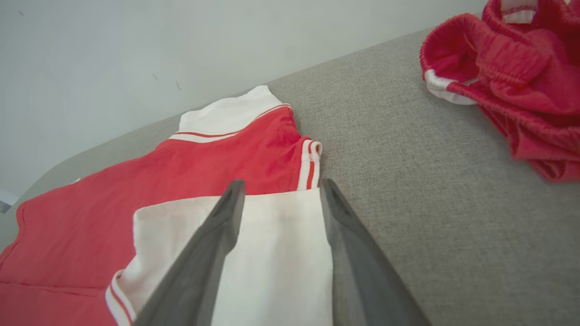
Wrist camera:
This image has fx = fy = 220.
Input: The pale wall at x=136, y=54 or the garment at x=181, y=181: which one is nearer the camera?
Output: The nearer one is the garment.
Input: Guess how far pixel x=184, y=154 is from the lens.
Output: About 22.0 centimeters from the camera.
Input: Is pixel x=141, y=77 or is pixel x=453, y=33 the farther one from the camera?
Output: That would be pixel x=141, y=77.
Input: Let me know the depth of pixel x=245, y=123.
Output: It's 21.5 centimeters away.
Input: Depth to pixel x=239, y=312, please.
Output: It's roughly 11.2 centimeters from the lens.
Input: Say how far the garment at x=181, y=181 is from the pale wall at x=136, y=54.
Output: 37.0 centimeters
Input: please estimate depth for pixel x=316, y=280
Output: I'd estimate 11.2 centimeters.
